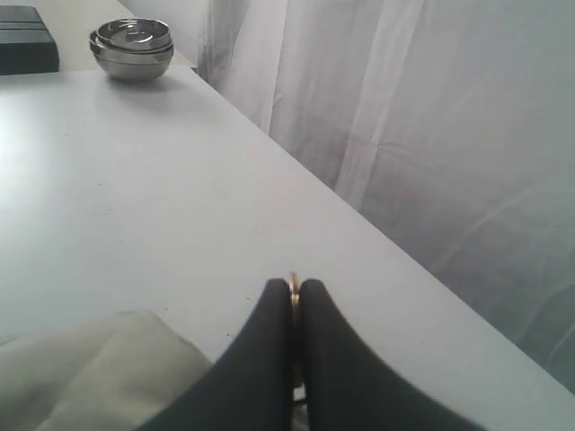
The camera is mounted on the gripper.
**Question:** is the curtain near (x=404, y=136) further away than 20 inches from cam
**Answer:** yes

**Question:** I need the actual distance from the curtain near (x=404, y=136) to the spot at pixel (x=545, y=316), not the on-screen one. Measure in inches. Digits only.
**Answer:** 11.1

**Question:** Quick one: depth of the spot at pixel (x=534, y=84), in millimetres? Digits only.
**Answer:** 468

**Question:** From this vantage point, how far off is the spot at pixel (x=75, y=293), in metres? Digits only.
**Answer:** 0.419

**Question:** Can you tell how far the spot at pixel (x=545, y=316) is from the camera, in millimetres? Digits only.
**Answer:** 514

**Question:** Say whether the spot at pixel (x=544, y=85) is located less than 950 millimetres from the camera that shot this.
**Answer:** yes

